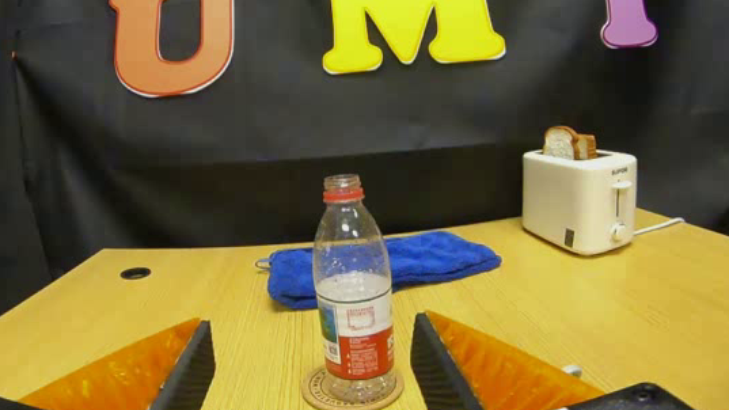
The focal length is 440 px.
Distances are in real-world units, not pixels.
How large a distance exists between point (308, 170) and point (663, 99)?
0.72 metres

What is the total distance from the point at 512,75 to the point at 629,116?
0.27 metres

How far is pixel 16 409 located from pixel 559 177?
664mm

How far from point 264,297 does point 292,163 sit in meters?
0.29

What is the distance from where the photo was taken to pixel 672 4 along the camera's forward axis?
61.4 centimetres

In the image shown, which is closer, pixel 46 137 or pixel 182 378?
pixel 182 378

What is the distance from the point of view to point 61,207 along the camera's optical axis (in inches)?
29.10

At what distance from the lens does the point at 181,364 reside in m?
0.12

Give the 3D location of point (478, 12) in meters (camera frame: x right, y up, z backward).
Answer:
(0.211, 0.375, -0.670)

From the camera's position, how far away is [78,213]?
2.472ft

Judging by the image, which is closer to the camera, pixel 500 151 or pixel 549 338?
pixel 549 338

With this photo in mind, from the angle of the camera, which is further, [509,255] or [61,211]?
[61,211]

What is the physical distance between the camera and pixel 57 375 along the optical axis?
0.32m

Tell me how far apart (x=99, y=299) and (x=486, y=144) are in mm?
683

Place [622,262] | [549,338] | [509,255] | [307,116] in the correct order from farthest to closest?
[307,116] > [509,255] > [622,262] > [549,338]

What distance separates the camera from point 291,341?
0.45 metres

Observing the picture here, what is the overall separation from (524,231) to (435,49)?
1.286 ft

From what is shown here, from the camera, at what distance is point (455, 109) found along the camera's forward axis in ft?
2.35

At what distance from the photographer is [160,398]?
9.9 centimetres

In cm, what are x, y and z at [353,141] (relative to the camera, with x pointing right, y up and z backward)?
(-1.8, 12.3, -73.4)

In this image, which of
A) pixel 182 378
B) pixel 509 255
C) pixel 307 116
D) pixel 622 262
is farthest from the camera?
pixel 307 116

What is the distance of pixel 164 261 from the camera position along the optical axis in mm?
680

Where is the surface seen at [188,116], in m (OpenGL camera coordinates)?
(-0.317, 0.176, -0.709)
